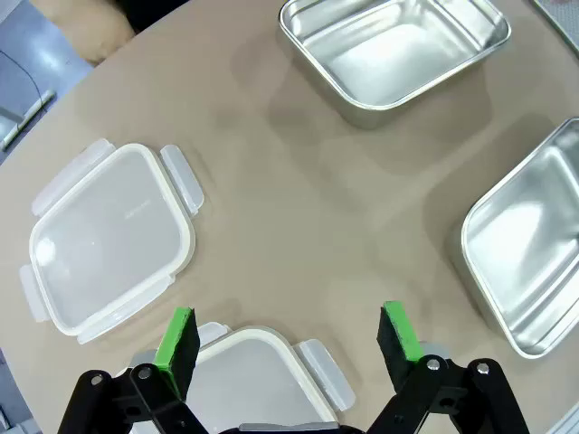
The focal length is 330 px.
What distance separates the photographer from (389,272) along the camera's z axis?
0.243m

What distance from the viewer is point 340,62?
0.879 ft

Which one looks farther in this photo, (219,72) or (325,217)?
(219,72)

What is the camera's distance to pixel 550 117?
242mm

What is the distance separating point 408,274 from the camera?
24.1 cm

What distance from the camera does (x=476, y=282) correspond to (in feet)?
0.654

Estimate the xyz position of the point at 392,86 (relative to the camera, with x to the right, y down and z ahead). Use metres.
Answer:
(0.090, -0.119, 0.261)

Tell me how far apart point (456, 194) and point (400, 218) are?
5.4 centimetres

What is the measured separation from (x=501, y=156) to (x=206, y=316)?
0.288m

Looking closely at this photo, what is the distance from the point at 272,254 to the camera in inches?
9.98

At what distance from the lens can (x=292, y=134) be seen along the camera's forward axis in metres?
0.264

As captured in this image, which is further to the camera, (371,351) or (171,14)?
(171,14)

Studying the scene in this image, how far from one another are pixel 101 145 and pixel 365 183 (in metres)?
0.243

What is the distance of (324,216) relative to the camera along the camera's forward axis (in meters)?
0.253

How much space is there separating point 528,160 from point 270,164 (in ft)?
0.655

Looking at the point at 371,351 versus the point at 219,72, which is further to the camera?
the point at 219,72

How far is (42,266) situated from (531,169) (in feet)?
1.589

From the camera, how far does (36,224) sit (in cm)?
27.4

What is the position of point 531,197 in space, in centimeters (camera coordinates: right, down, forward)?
(21.4, -2.2, 23.4)

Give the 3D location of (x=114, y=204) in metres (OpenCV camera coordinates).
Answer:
(-0.158, -0.015, 0.268)

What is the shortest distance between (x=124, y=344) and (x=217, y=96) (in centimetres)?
23.9
